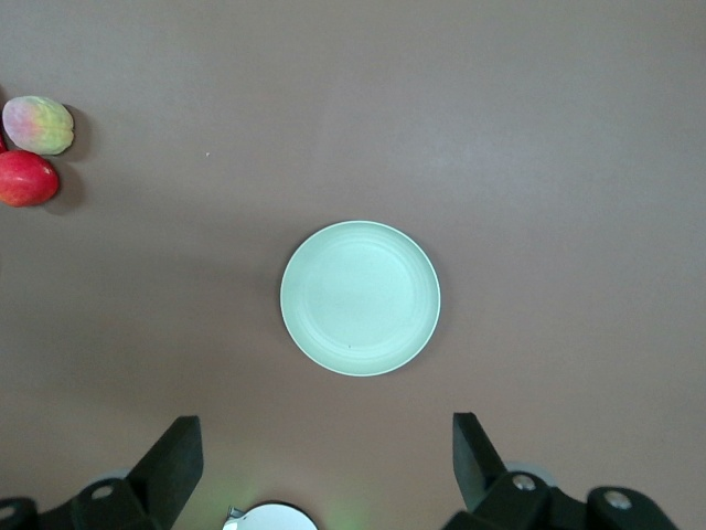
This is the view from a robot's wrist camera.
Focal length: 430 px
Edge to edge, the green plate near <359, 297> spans 0.224 m.
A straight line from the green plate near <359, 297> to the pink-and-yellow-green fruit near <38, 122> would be 0.486 m long.
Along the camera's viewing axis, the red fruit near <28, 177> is 0.566 m out.
